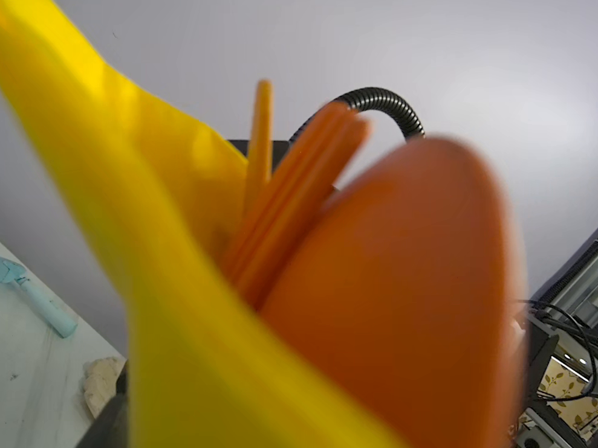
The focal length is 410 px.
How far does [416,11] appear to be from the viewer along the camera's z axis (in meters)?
0.701

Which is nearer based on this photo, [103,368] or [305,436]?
[305,436]

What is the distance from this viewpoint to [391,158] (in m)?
0.093

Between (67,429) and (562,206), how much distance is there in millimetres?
813

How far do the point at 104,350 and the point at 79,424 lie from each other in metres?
0.156

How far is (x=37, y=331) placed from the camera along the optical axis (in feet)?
1.812

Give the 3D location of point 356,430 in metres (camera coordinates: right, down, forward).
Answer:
(0.007, 0.025, 0.059)

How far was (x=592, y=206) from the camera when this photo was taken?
77.2 cm

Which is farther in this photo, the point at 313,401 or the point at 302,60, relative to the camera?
the point at 302,60

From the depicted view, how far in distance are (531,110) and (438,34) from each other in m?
0.192

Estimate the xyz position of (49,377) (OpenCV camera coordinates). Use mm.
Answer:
(-332, 191, 511)

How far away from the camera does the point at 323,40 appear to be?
69.5 cm

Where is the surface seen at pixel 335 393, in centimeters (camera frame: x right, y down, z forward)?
(0.5, 2.4, 6.5)

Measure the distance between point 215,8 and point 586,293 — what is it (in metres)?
0.763

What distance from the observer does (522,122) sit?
74.2 cm

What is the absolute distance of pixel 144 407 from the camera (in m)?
0.064

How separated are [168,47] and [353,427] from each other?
731 mm

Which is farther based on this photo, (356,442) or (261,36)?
(261,36)

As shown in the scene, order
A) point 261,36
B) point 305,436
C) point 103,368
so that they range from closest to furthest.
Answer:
point 305,436, point 103,368, point 261,36

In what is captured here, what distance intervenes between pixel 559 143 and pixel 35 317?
87.4cm

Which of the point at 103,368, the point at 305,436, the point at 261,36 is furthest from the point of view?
the point at 261,36

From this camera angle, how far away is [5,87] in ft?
0.217

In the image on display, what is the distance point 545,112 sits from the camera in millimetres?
742
